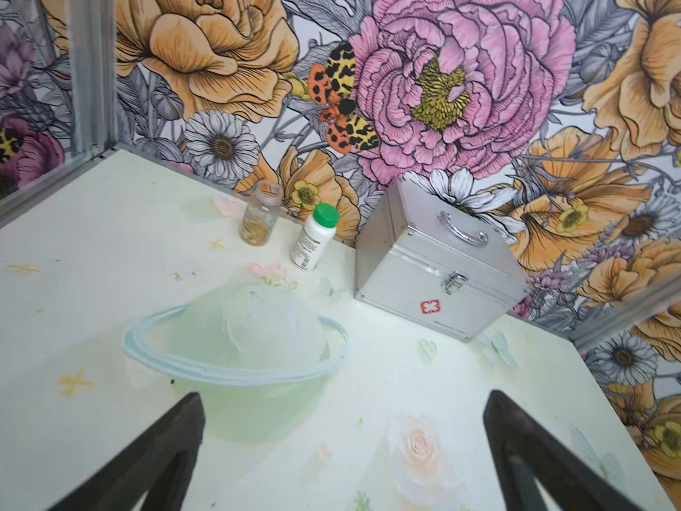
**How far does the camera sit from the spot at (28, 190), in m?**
0.391

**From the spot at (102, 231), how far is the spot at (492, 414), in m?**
0.462

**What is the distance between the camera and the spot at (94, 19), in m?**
0.384

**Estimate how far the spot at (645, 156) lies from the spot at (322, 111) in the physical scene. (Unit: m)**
0.576

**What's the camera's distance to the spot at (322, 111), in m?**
0.473

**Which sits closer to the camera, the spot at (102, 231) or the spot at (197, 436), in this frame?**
spot at (197, 436)

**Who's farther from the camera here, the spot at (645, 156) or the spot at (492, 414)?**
spot at (645, 156)

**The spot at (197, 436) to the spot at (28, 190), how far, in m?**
0.494

